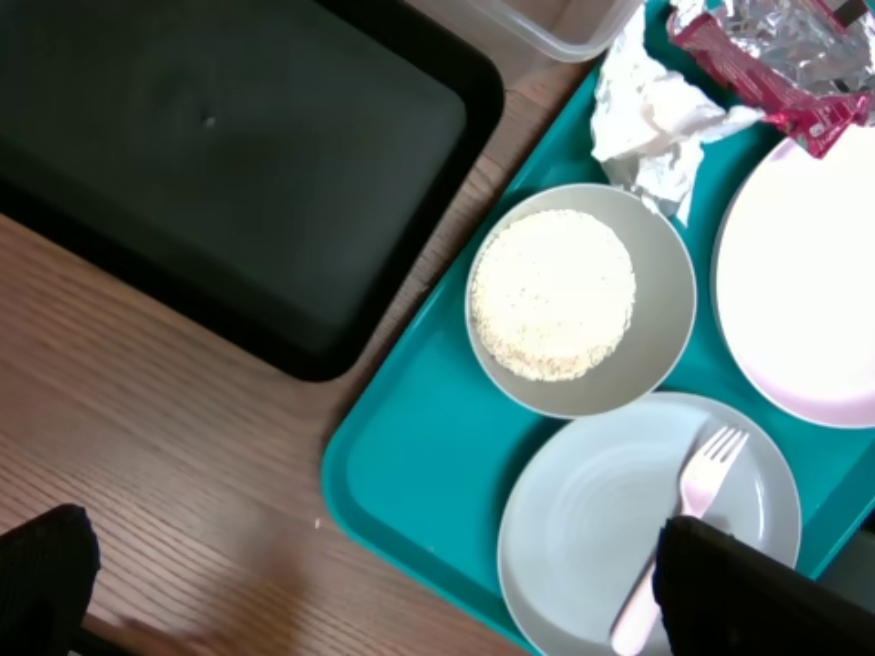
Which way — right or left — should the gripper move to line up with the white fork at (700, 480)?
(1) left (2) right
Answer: 2
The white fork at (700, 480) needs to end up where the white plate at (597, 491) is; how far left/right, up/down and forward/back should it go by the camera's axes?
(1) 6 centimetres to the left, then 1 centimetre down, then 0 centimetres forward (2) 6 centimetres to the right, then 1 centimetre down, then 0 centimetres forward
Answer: 1
